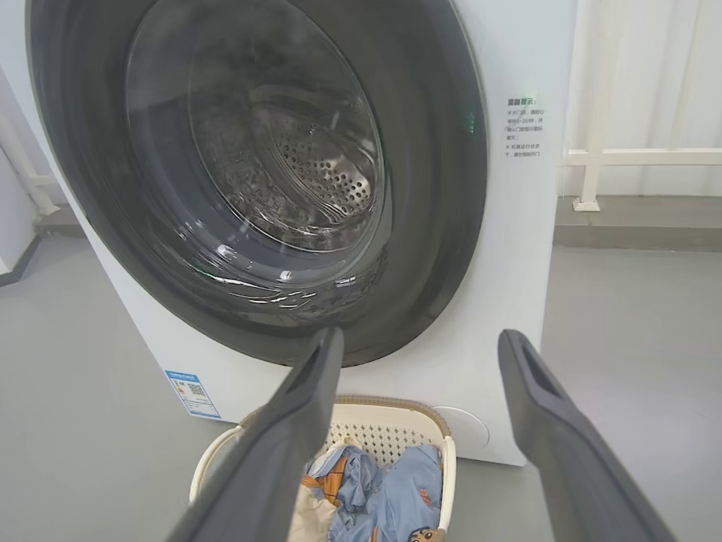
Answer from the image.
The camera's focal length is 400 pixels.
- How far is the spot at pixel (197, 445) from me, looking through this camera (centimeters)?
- The spot at pixel (197, 445) is at a depth of 66.3 cm.
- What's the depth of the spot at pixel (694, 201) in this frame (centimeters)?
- Seen from the camera, the spot at pixel (694, 201) lies at a depth of 103.5 cm.
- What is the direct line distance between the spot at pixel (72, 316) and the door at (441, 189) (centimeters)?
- The 3D distance between the spot at pixel (72, 316) and the door at (441, 189) comes to 116.5 cm.
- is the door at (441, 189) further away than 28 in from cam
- No
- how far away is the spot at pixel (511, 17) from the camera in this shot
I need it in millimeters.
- Relative to the camera, the spot at pixel (511, 17) sits at a depth of 274 mm.
